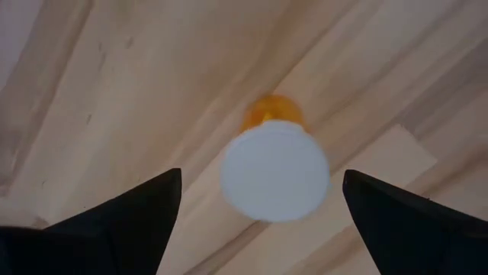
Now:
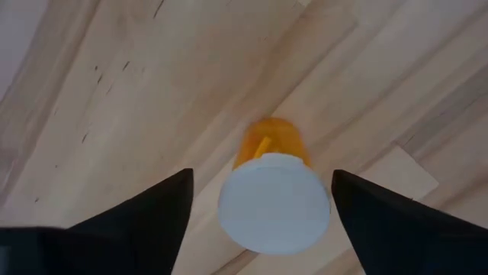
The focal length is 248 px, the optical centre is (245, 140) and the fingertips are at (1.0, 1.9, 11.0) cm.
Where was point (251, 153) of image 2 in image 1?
[252, 125]
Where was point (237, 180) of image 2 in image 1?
[240, 146]
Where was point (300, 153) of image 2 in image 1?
[300, 123]
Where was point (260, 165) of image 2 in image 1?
[262, 131]
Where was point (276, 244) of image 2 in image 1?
[275, 209]
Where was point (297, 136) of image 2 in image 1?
[298, 113]
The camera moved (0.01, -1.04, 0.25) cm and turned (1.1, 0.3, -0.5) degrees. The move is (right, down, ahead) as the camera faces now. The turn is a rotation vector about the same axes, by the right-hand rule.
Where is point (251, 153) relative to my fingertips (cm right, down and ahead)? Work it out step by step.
In image 1: (252, 125)
Lens distortion: small
Without the rotation = (252, 125) rotated by (-1.1, -0.3, 0.5) degrees = (251, 130)
Shift in y = 130 - 153 = -23 px
Pixels from centre = 130 - 140 = -10 px
Depth = (focal length * move down - pixels from centre * move ahead) / shift = (248 * (-1.04) - (-10) * 0.25) / (-23) = (-257.92 - (-2.5)) / (-23) = -255.42 / (-23) = 11.1 cm
Right of the camera = (x - centre x) * depth / focal length = (251 - 245) * 11.1 / 248 = 0.3 cm
Down from the camera = (y - centre y) * depth / focal length = (153 - 140) * 11.1 / 248 = 0.6 cm
From the fingertips = (right, down, depth) - fingertips = (0.3, 0.6, 11.1) - (1.0, 1.9, 11.0) = (-0.7, -1.3, 0.1) cm
Between the fingers? maybe
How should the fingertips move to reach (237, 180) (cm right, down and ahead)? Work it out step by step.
In image 1: (240, 146)
Lens distortion: small
Without the rotation = (240, 146) rotated by (-1.1, -0.3, 0.5) degrees = (239, 151)
Shift in y = 151 - 180 = -29 px
Pixels from centre = 151 - 140 = 11 px
Depth = (focal length * move down - pixels from centre * move ahead) / shift = (248 * (-1.04) - 11 * 0.25) / (-29) = (-257.92 - 2.75) / (-29) = -260.67 / (-29) = 9.0 cm
Right of the camera = (x - centre x) * depth / focal length = (237 - 245) * 9.0 / 248 = -0.3 cm
Down from the camera = (y - centre y) * depth / focal length = (180 - 140) * 9.0 / 248 = 1.5 cm
From the fingertips = (right, down, depth) - fingertips = (-0.3, 1.5, 9.0) - (1.0, 1.9, 11.0) = (-1.3, -0.4, -2.0) cm
Between the fingers? maybe
